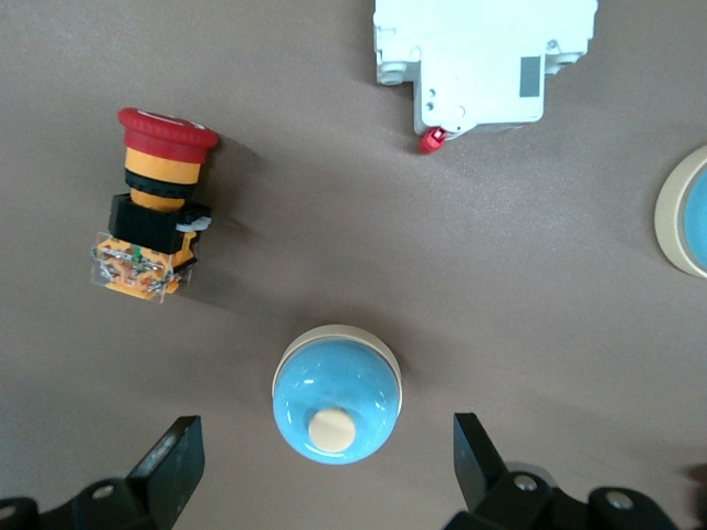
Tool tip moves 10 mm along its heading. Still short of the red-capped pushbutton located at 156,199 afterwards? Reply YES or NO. YES.
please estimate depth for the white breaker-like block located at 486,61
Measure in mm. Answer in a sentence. It's 153 mm away.
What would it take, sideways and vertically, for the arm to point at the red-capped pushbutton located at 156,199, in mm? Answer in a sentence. Move 71 mm left and 86 mm up to align with the red-capped pushbutton located at 156,199.
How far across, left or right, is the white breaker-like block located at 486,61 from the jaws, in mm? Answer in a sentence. I'd say 58 mm right.
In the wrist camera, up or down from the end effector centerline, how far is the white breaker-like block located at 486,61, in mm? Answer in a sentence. Moving 134 mm up aligns it.
